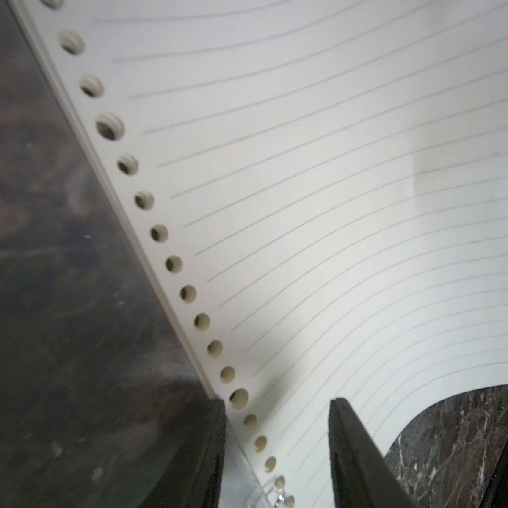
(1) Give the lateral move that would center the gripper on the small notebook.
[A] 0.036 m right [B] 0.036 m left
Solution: [A] 0.036 m right
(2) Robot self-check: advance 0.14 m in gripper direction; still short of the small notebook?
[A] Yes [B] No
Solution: [B] No
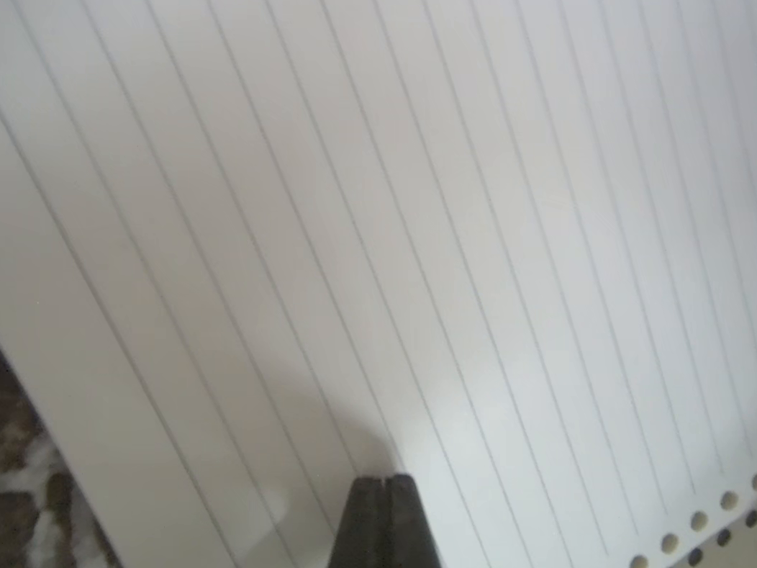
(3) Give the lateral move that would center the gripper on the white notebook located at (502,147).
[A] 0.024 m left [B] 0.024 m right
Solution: [B] 0.024 m right
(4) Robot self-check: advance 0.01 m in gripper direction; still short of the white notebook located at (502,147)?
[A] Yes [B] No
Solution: [A] Yes
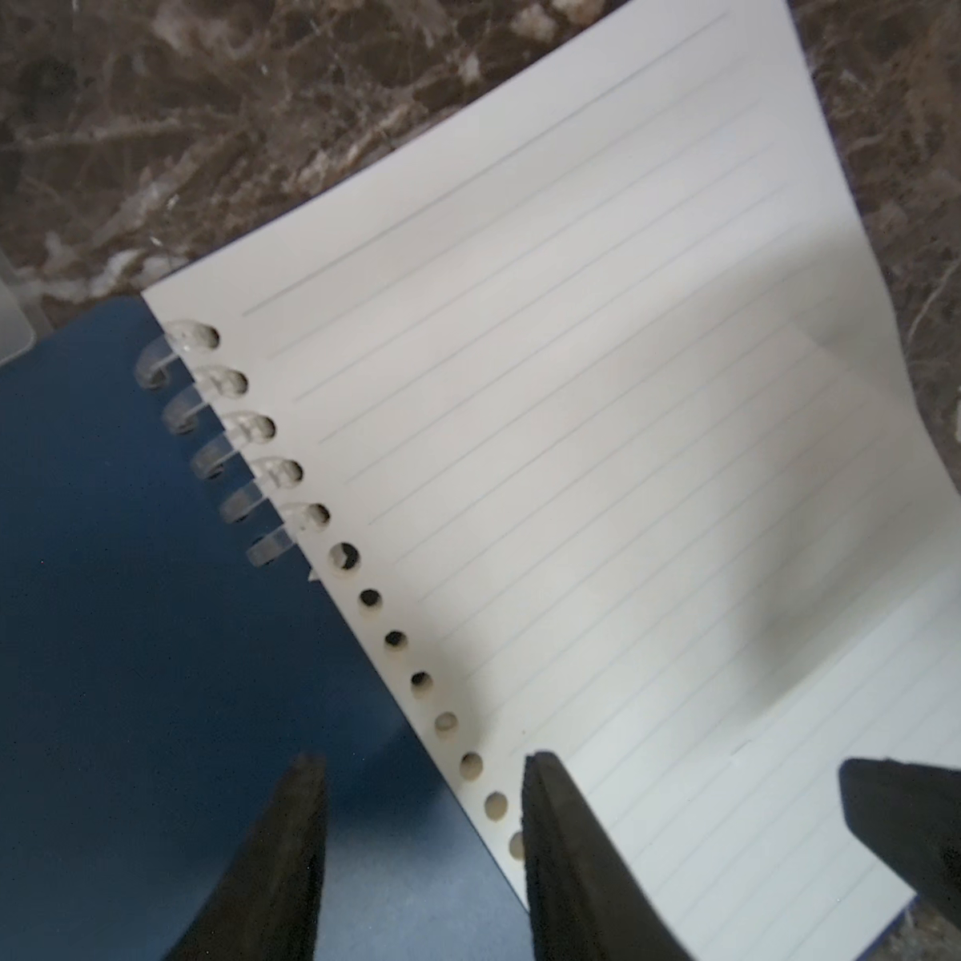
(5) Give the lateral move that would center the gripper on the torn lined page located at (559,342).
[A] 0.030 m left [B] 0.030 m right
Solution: [B] 0.030 m right
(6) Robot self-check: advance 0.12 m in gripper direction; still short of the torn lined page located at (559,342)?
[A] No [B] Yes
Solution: [A] No
